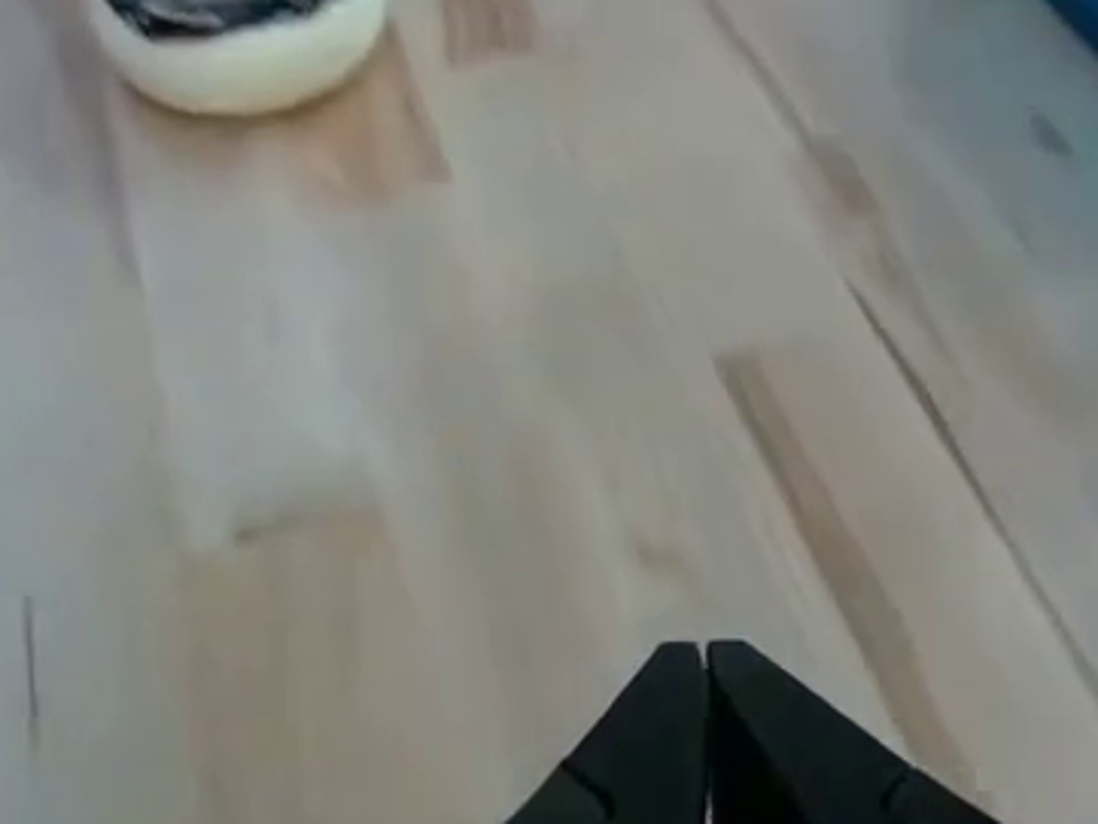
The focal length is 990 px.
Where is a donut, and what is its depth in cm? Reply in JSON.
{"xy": [232, 53], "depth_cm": 26.2}
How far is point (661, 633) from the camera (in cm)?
21.3
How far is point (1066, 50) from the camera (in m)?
0.312
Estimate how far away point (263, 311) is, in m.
0.251
